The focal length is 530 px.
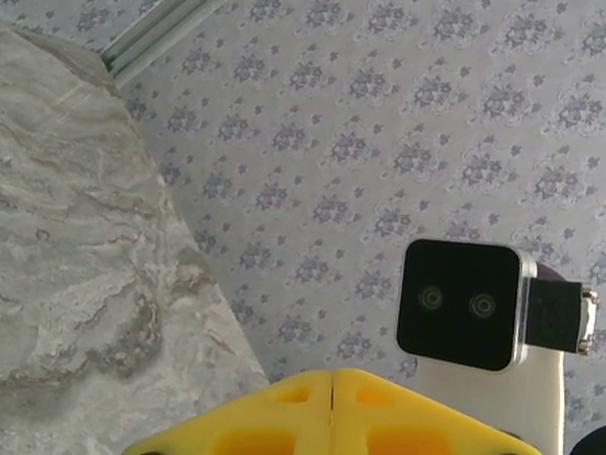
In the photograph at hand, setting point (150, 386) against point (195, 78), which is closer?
point (150, 386)

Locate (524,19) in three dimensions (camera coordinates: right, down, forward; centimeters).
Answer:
(26.7, -25.0, 61.3)

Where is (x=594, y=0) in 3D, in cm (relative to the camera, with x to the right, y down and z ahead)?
(33.9, -26.3, 58.6)

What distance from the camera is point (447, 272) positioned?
18.5 cm

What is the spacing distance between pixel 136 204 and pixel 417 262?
0.513m

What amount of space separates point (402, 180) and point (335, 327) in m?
0.218

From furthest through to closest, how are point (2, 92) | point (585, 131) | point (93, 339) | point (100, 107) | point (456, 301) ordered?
point (100, 107) → point (585, 131) → point (2, 92) → point (93, 339) → point (456, 301)

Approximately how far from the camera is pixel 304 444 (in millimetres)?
67

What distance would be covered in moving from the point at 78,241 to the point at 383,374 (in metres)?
0.413

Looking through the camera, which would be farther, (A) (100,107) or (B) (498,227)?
(A) (100,107)

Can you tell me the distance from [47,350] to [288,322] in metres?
0.362

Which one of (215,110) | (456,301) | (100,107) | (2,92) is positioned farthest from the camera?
(215,110)

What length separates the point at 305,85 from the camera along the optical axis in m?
0.718

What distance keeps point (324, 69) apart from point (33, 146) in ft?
1.213

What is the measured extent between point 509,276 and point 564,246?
50.4 cm

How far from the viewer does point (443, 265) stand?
0.186 metres

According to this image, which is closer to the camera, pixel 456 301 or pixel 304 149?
pixel 456 301

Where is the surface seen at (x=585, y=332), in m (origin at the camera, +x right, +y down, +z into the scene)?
(0.091, 0.034, 0.168)

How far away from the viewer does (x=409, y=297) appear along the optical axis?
0.626 feet

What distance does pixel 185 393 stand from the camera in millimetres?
549

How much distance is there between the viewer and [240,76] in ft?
2.468

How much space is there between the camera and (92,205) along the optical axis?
1.887 ft

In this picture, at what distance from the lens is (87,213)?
1.839 ft
